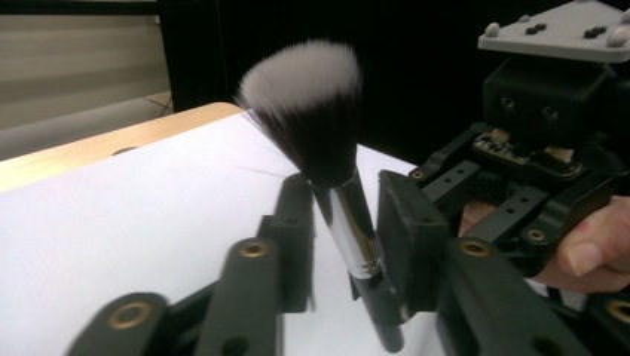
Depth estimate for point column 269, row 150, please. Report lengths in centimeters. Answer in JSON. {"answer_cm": 47.4}
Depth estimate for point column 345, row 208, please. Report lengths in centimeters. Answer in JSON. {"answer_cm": 8.5}
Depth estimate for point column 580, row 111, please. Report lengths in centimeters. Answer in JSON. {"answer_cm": 13.0}
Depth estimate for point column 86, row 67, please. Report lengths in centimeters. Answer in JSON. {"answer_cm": 135.8}
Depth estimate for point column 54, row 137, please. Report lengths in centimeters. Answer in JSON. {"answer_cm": 151.4}
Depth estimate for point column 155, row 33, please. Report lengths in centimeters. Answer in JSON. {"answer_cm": 157.2}
